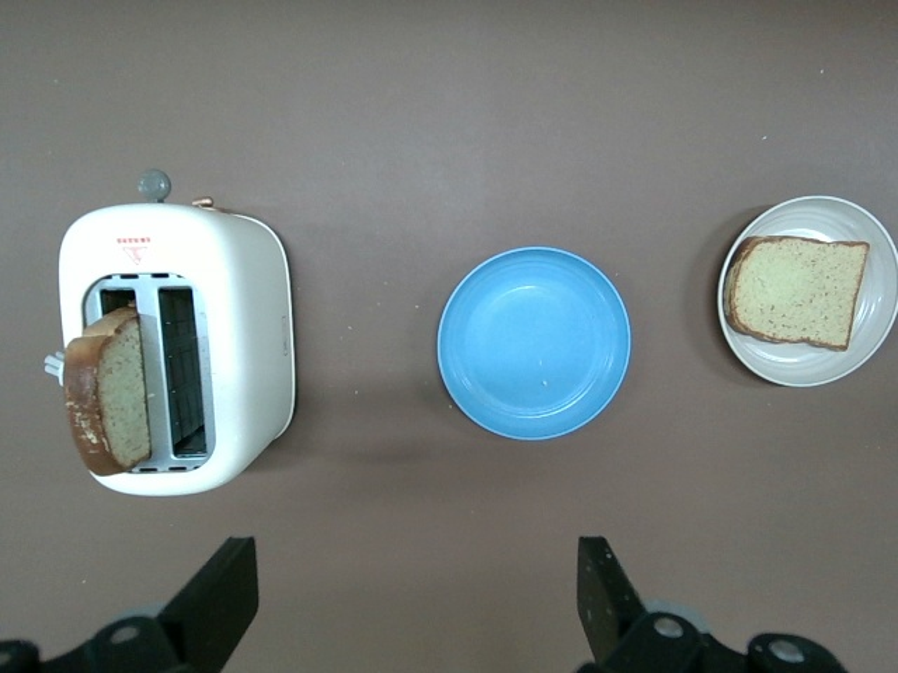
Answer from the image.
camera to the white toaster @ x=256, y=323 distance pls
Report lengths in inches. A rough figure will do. 17in
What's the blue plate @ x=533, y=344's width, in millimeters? 199mm
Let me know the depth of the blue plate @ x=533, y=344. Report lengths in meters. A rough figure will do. 0.57m
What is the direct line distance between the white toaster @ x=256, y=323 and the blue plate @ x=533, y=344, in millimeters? 278mm
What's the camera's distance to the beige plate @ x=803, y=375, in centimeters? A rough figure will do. 58cm
